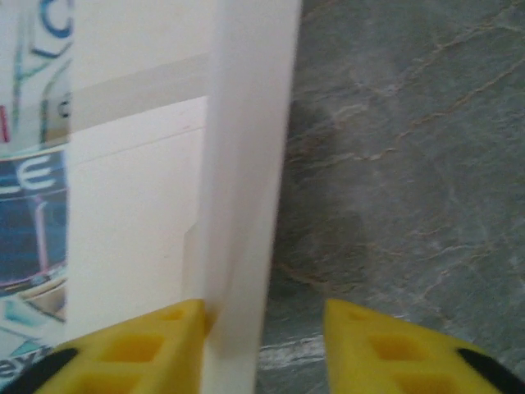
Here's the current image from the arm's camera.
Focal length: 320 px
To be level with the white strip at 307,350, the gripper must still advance 1.1 cm.
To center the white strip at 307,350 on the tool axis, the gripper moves 1.5 cm right and 2.9 cm down.
